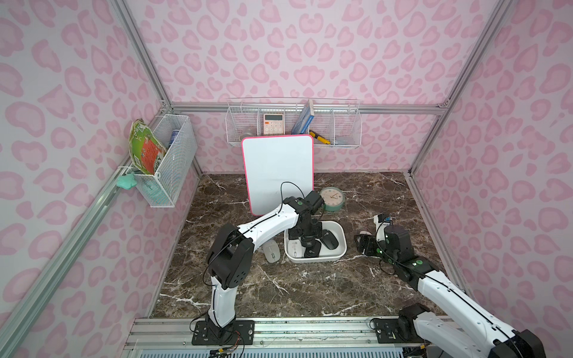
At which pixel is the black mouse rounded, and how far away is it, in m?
(328, 239), 0.948 m
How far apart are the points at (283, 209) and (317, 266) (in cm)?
38.6
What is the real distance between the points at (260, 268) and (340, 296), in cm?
32.7
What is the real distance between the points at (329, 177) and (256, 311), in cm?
72.6
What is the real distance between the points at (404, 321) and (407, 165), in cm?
85.3
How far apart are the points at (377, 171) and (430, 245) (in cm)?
46.7
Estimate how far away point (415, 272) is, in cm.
57.1
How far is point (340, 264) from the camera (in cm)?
90.0
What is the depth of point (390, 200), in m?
1.111
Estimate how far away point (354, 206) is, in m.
1.087
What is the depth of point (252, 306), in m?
0.805
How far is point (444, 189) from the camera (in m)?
1.035
